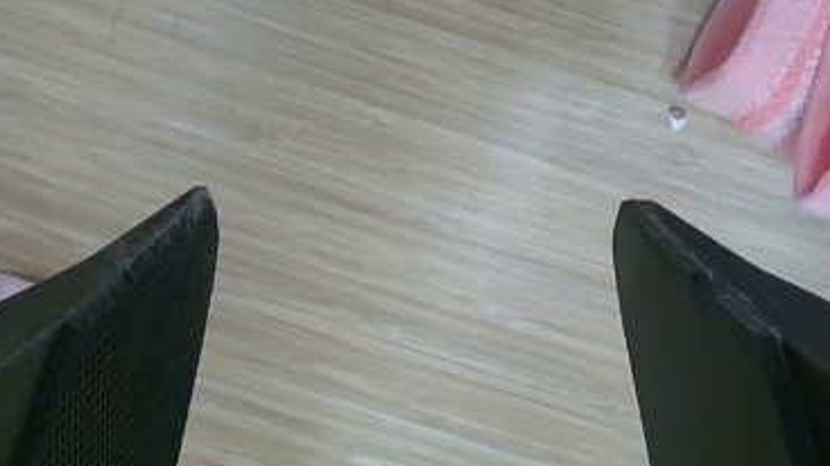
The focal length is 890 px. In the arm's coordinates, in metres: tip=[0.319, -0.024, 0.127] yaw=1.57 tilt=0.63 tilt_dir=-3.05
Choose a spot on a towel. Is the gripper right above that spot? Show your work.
Towel: pixel (749, 68)
Where the gripper would land: (452, 71)
Gap right in the picture ≈ 0.080 m
Gap up in the picture ≈ 0.007 m
Picture right, in the arm's axes = (cos(yaw), sin(yaw)) = (cos(1.57), sin(1.57)) = (0.001, 1.000)
Picture up, in the arm's axes = (-sin(yaw), cos(yaw)) = (-1.000, 0.001)
Move = gap right × picture right + gap up × picture up = 0.080 × (0.001, 1.000) + 0.007 × (-1.000, 0.001) = (-0.007, 0.080) m
Target = tip + move = (0.319, -0.024) + (-0.007, 0.080) = (0.312, 0.056) m
Distance to move = √((-0.007)² + 0.080²) = 0.080 m
Lined up (within 0.02 m)? 0.080 ≥ 0.02, so no
